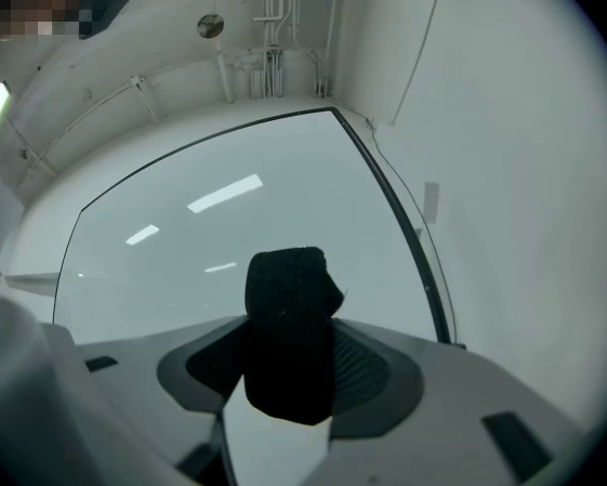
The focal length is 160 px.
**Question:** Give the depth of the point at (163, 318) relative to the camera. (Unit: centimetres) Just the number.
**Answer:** 18.6

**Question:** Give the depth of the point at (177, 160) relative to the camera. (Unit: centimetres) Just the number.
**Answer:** 33.9

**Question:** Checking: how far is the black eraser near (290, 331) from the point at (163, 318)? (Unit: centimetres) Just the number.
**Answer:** 22.7

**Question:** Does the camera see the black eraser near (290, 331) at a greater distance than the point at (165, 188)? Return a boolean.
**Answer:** false

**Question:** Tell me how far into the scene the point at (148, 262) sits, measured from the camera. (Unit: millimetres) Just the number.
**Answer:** 224

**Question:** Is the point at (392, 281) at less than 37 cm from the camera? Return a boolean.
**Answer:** true

